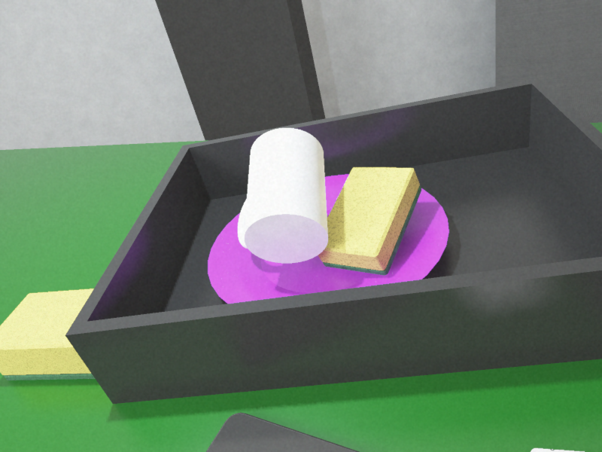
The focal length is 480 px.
What's the distance to the mug near (285,198) from the camera position in mm? Roughly is fine. Say it as you would aloud.
three hundred sixty-eight millimetres
What distance is the surface at (221,278) from the camera at in mm? Roughly is fine. Say it as you would aloud.
four hundred thirty millimetres
Of the two, the surface at (556,301) and the sponge near (370,219), which is closest to the camera?
the surface at (556,301)
